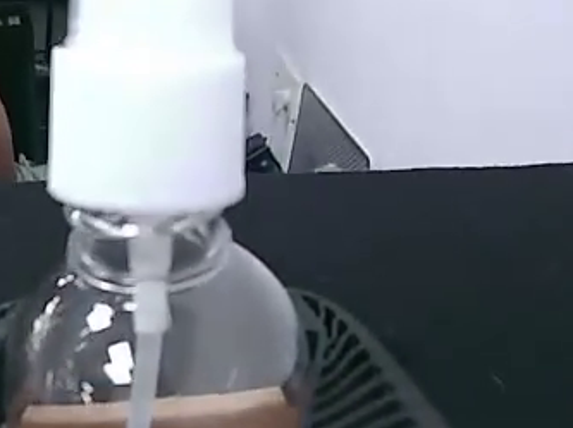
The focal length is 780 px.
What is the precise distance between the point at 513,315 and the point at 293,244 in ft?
0.24

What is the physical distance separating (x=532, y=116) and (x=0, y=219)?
22.85 inches

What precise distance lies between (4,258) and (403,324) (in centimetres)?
14.0

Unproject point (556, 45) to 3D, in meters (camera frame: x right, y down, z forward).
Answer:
(0.235, -0.148, 0.716)

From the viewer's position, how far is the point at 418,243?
0.930 feet

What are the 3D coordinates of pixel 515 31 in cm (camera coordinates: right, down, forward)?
(21.4, -17.3, 76.6)

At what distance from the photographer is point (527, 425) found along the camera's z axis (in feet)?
0.74

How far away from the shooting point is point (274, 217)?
289 mm

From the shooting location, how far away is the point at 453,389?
0.765ft

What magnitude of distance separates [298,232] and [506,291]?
7.1 centimetres

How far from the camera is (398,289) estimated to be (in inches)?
10.34

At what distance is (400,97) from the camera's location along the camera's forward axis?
3.206ft

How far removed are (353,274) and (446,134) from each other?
0.65 metres

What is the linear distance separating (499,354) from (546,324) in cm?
2.2

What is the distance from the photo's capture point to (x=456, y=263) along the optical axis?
275 millimetres

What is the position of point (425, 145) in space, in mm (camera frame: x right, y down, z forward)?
(160, -80, 932)

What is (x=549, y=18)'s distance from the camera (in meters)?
0.72

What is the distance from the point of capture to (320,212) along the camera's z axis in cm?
29.4
